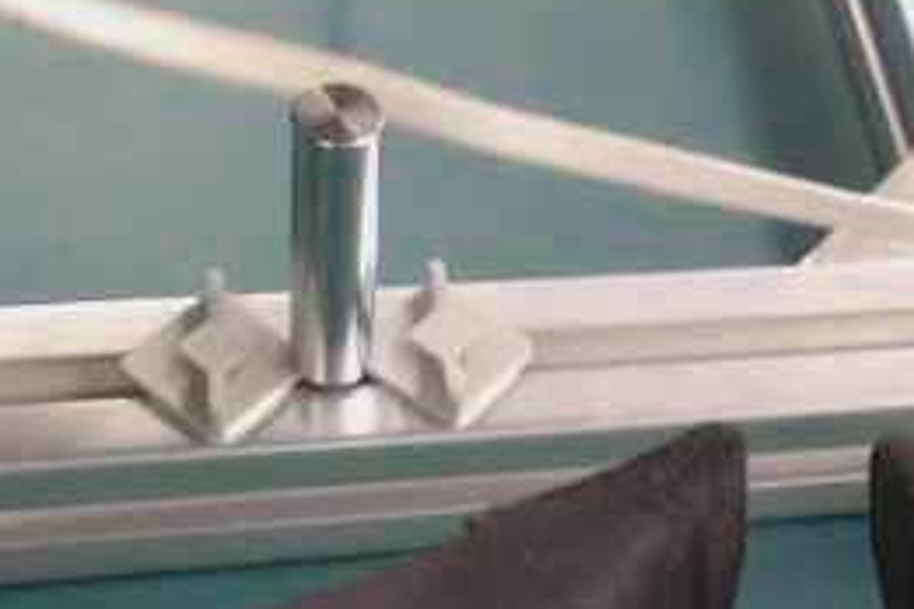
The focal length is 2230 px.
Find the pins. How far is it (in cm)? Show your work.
Location: (330, 229)
Edges: (293, 237), (381, 238)
Apparent size = sqrt((381 - 293)^2 + (238 - 237)^2) = 88 px
Actual size ≈ 1.2 cm
Depth = focal length * actual size / apparent size = 2230 * 1.2 / 88 = 30.4 cm
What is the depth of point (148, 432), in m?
0.322
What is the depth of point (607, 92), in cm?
42.4
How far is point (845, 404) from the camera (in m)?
0.347
